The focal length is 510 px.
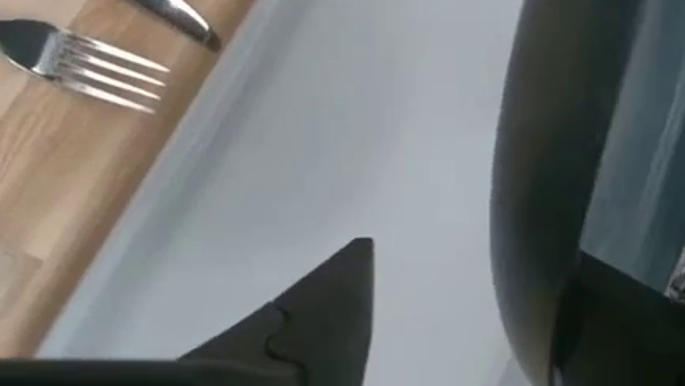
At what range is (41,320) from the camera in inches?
9.77

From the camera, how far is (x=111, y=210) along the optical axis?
256 millimetres

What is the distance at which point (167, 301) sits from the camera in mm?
274

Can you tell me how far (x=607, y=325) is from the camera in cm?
7.2

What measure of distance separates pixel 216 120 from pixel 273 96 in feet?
0.114

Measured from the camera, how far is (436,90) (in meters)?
0.352

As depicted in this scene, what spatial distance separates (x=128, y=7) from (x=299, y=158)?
0.115 metres

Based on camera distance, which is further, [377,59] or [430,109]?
[430,109]

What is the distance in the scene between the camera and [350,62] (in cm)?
31.2

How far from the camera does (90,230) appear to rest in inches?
9.97

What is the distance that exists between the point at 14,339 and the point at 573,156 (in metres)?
0.254

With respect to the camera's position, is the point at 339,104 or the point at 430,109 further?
the point at 430,109

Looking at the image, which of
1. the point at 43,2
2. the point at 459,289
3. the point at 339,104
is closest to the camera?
the point at 43,2

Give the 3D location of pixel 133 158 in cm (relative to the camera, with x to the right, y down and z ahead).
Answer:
(-9.9, -1.7, 25.8)

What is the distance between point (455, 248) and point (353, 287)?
0.311 m

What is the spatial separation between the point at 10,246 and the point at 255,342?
21.7 centimetres

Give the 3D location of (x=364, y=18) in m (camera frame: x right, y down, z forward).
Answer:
(0.014, -0.108, 0.313)

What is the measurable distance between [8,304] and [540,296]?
237 millimetres

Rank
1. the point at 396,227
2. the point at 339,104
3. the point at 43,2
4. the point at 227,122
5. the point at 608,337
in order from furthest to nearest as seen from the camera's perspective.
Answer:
the point at 396,227
the point at 339,104
the point at 227,122
the point at 43,2
the point at 608,337

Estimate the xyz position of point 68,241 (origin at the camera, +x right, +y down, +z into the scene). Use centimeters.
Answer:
(-12.3, 2.2, 24.9)

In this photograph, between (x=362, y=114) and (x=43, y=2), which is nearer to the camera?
(x=43, y=2)

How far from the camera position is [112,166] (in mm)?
254

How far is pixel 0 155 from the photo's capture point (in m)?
0.231
